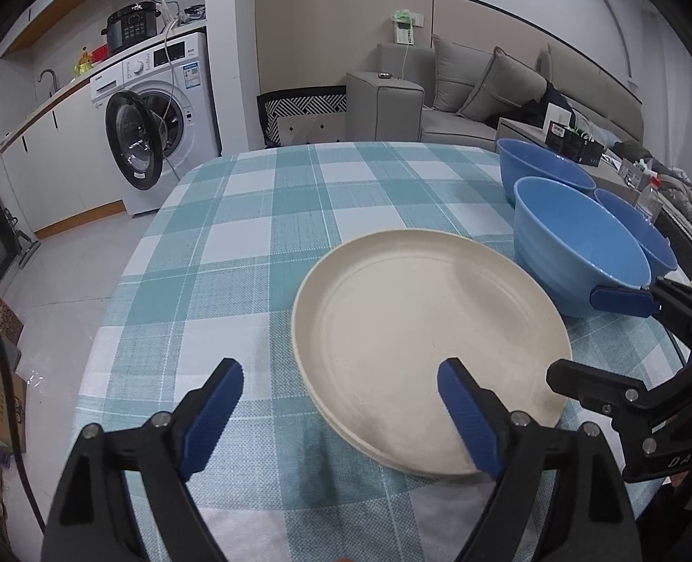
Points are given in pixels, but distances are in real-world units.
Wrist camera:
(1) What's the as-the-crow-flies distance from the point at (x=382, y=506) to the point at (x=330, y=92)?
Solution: 71.1 inches
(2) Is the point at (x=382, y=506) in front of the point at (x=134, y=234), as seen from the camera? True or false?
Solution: True
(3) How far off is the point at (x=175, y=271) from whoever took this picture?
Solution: 10.1 inches
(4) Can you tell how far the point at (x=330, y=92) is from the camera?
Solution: 55.4 inches
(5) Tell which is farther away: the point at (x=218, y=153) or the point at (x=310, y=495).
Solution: The point at (x=218, y=153)
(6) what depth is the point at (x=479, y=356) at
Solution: 7.4 inches
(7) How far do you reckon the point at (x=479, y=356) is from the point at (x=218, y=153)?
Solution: 52.5 inches
